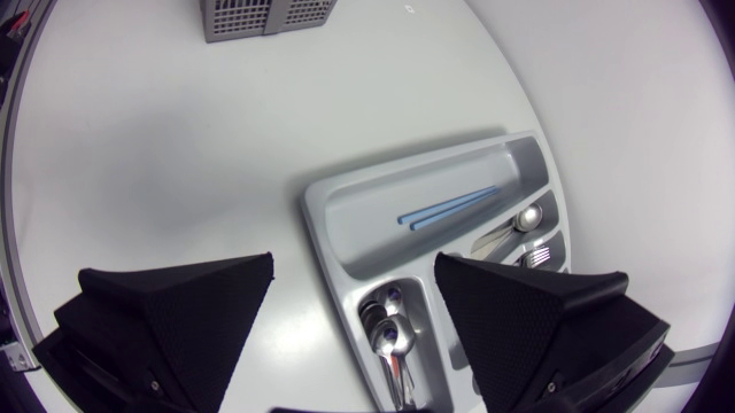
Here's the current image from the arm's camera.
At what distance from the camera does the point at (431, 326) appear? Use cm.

about 20.2 centimetres

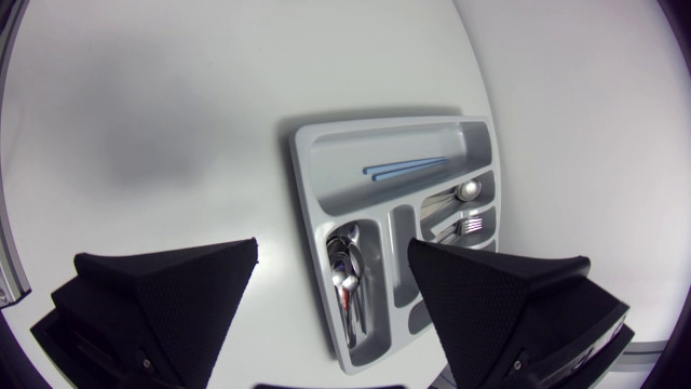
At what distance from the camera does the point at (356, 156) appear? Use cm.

about 27.2 centimetres

